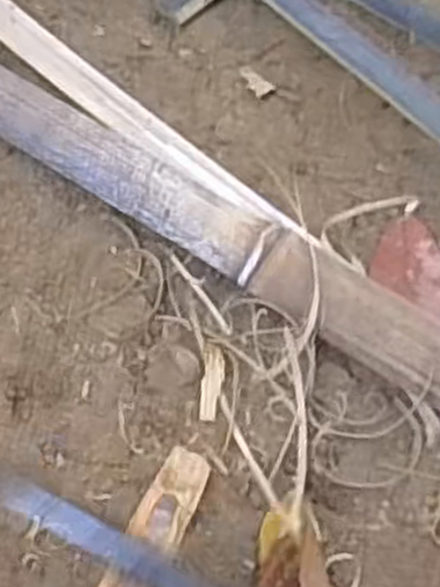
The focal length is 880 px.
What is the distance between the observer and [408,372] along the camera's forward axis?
55.1 cm

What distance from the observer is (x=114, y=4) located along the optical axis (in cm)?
69.2

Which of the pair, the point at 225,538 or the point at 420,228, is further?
the point at 420,228

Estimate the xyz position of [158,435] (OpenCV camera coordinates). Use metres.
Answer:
(-0.039, 0.088, 0.545)

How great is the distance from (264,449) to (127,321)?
0.119 meters

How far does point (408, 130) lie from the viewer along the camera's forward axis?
65.3cm

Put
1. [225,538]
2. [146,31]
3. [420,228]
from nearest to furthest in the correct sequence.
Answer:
[225,538]
[420,228]
[146,31]

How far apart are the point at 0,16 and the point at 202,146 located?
0.190 m

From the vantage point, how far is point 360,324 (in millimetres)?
558

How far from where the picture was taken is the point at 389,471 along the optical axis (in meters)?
0.546

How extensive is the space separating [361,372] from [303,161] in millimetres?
159

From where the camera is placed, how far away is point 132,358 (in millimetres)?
563

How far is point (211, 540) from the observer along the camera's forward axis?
0.525 metres

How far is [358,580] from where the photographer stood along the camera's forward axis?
516 mm

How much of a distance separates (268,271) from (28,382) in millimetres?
169

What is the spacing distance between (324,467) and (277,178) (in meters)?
0.205

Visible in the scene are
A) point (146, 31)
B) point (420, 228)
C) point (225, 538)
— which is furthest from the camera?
point (146, 31)

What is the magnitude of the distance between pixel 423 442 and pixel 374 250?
135mm

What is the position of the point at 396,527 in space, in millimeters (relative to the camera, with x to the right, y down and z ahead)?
(101, 136, 532)

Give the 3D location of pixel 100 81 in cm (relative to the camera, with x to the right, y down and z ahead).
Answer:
(-8.9, -15.7, 64.1)

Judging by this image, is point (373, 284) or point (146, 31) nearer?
point (373, 284)

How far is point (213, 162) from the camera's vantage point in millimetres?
620
